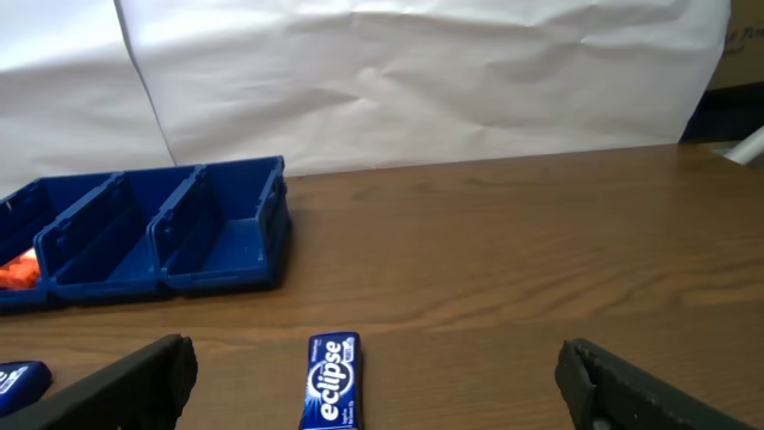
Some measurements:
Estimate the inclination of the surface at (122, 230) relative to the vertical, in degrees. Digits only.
2
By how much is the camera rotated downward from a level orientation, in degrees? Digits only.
30
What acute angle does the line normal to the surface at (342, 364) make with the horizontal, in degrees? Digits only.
86
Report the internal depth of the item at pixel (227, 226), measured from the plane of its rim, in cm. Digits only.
7.8
